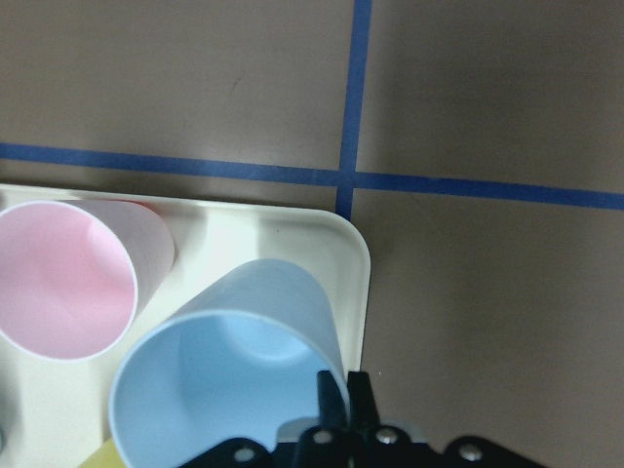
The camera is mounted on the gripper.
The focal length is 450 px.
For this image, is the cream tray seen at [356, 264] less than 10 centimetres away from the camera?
nope
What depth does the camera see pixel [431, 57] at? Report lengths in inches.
10.3 inches
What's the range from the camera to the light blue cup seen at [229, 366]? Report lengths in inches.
7.9 inches
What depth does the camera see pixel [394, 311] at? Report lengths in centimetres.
29.2 centimetres
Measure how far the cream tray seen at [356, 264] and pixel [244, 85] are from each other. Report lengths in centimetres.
12.8 centimetres
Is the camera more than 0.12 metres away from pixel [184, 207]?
yep
